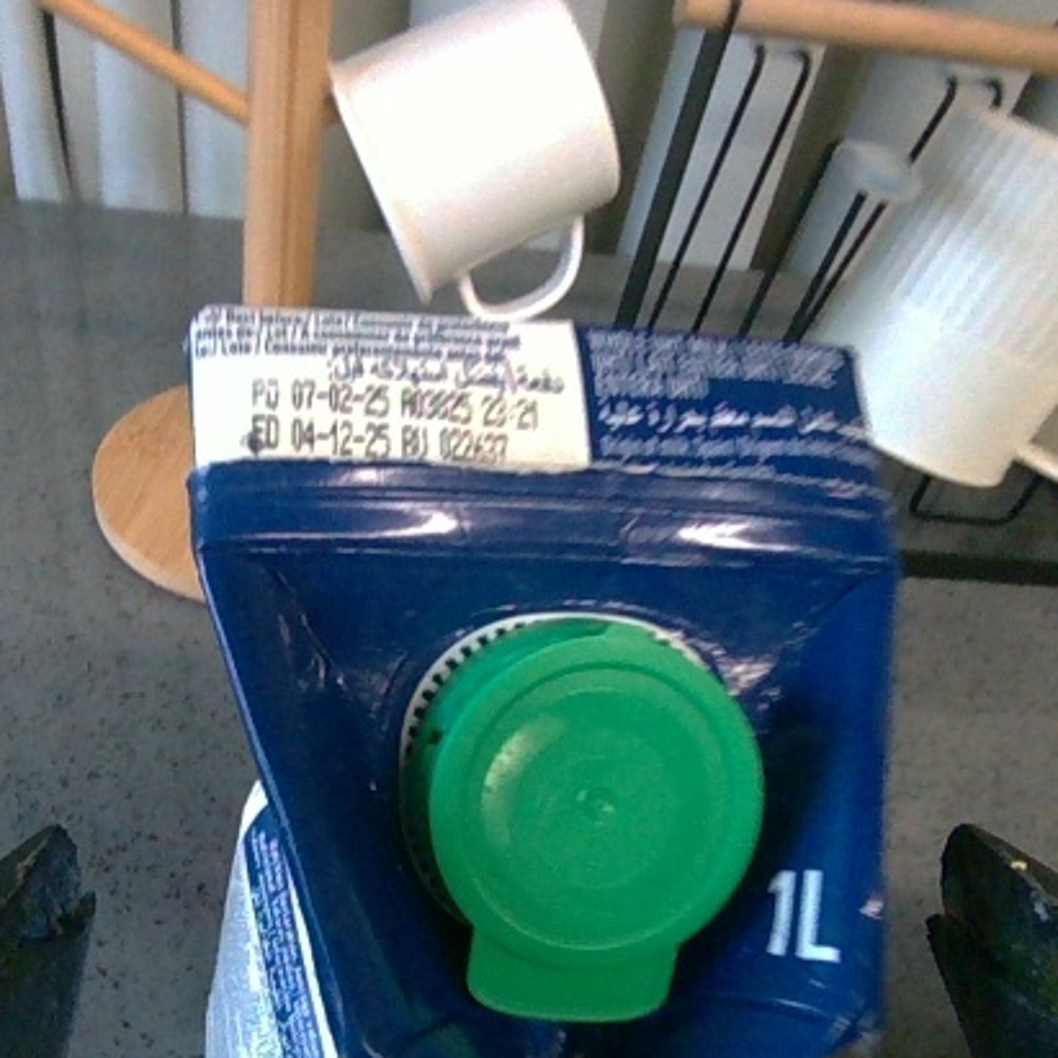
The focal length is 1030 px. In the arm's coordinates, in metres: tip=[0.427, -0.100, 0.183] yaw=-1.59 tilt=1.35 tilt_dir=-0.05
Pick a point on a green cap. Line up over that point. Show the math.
Green cap: pixel (585, 804)
Going straight down, the gripper lands at: (492, 842)
Offset right in the image ≈ 0.002 m
Offset up in the image ≈ -0.010 m, after correcting for the viewing angle (in raw pixels, the point is above the landing spot)
Image right, in the arm's axes = (cos(yaw), sin(yaw)) = (cos(-1.59), sin(-1.59)) = (-0.019, -1.000)
Image up, in the arm's axes = (-sin(yaw), cos(yaw)) = (1.000, -0.019)
Move = offset right × image right + offset up × image up = 0.002 × (-0.019, -1.000) + (-0.010) × (1.000, -0.019) = (-0.010, -0.002) m
Goal = tip + move = (0.427, -0.100) + (-0.010, -0.002) = (0.417, -0.102) m
Length of the move = √((-0.010)² + (-0.002)²) = 0.010 m
Already lined up (within 0.02 m)? 0.010 < 0.02, so yes
